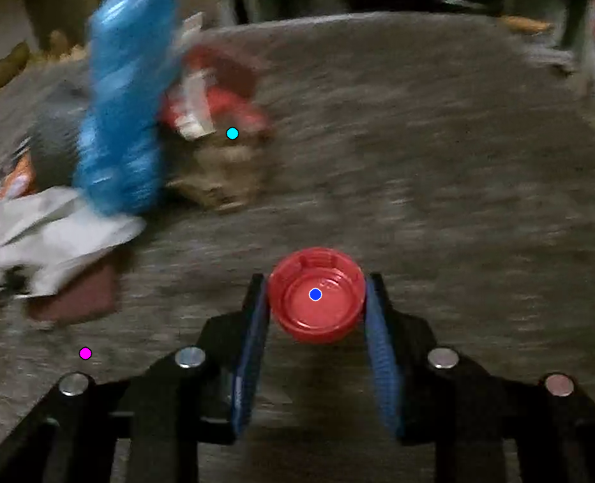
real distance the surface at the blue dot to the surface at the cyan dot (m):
0.119
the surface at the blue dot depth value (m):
0.117
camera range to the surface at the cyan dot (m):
0.203
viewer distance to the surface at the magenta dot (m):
0.164
